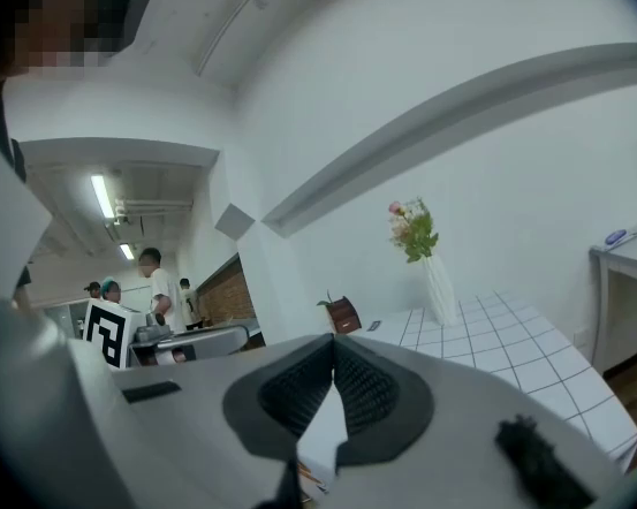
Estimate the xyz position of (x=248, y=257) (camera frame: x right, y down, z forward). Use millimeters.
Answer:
(-535, 24, 1287)

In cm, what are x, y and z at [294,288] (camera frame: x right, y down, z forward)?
(-16.7, 23.4, 118.7)

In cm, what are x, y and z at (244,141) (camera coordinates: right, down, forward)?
(-61.5, -91.0, 120.8)

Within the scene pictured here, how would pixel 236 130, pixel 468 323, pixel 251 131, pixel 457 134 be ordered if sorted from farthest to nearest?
1. pixel 236 130
2. pixel 251 131
3. pixel 457 134
4. pixel 468 323

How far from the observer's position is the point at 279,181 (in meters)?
0.968

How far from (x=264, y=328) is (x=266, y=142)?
1360 millimetres

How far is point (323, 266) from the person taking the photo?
1049 mm

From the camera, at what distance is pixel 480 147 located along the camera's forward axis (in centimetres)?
43.3

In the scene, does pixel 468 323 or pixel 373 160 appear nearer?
pixel 468 323

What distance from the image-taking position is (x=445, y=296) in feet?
1.316

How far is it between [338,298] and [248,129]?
4.729 ft

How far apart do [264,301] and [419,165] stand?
4.084ft

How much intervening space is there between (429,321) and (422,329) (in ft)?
0.169

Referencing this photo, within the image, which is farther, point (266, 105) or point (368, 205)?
point (266, 105)

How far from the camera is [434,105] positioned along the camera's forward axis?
0.434 meters

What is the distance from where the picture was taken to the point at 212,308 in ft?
9.799

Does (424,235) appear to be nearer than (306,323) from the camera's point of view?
Yes

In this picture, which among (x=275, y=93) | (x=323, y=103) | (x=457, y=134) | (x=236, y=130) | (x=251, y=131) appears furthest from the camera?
(x=236, y=130)

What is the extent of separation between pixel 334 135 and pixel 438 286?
730 millimetres

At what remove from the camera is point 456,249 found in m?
0.572

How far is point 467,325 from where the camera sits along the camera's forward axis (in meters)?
0.363

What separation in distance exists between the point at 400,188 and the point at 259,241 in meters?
0.900

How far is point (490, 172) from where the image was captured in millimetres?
433
